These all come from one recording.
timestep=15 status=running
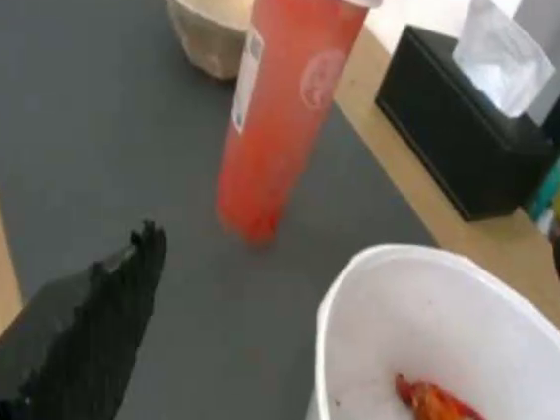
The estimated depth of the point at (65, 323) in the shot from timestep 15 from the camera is 8.7 centimetres.
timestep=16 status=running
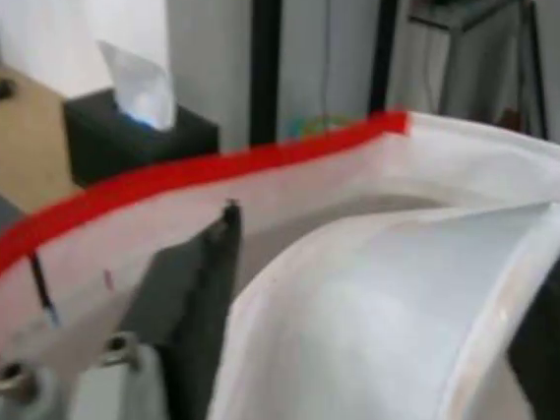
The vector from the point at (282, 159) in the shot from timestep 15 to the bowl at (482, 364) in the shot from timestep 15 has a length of 18.8 centimetres.
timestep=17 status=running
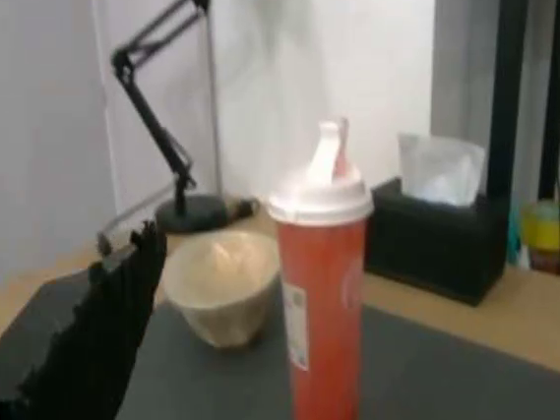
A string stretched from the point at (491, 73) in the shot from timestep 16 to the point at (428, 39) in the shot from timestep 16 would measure 73.2 centimetres.
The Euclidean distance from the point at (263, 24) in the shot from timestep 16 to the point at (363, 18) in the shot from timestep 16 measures 46.0 centimetres.
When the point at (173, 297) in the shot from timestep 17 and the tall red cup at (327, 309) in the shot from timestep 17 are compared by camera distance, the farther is the point at (173, 297) in the shot from timestep 17.
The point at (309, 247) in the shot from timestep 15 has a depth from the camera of 43.2 centimetres.
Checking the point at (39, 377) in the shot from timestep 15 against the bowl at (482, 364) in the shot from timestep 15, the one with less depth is the point at (39, 377) in the shot from timestep 15.
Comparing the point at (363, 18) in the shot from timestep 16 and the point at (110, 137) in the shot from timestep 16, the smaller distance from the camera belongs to the point at (110, 137) in the shot from timestep 16.
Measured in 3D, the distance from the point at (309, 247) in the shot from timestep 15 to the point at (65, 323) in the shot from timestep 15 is 35.2 centimetres.
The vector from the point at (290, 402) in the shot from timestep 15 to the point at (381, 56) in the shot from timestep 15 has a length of 59.3 centimetres.
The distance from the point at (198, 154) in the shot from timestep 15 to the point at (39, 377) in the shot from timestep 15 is 38.3 centimetres.
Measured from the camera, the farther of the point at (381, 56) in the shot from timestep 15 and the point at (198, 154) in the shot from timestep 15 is the point at (381, 56) in the shot from timestep 15.
